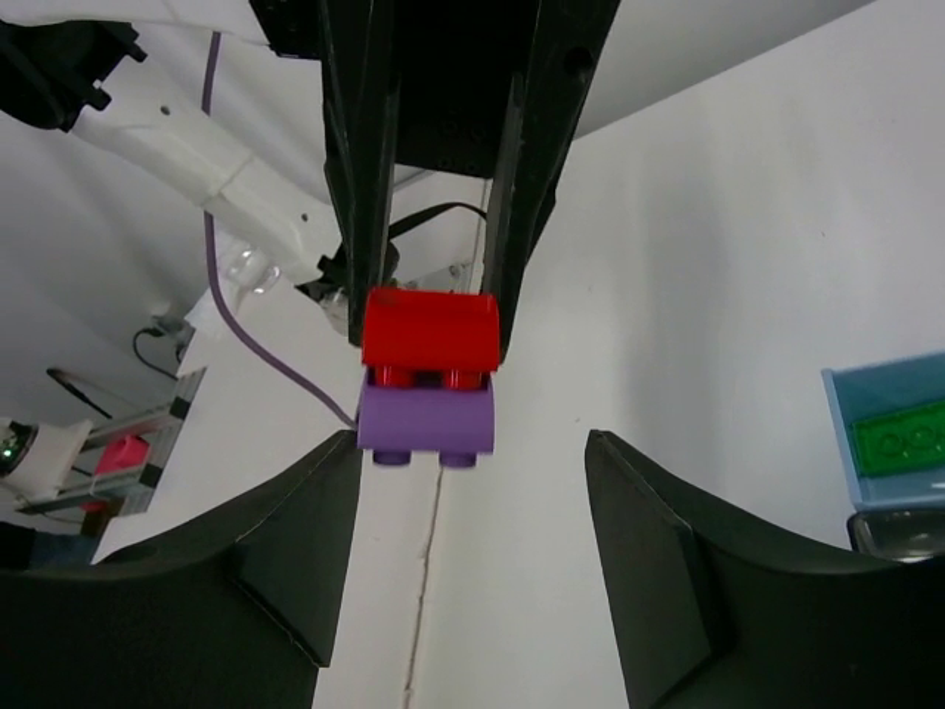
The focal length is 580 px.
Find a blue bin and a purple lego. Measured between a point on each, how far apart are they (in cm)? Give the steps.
Blue bin: at (886, 387), depth ≈ 30.9 cm
Purple lego: at (425, 418), depth ≈ 13.1 cm
Difference in the image plane ≈ 23.0 cm
Depth difference = 30.9 - 13.1 = 17.8 cm
Straight-line distance = sqrt(difference in the image plane^2 + depth difference^2) = sqrt(23.0^2 + 17.8^2) = 29.1 cm
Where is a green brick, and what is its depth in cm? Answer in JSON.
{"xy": [904, 436], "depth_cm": 31.9}
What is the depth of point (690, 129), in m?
0.571
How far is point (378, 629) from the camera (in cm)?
47.0
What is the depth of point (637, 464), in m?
0.118
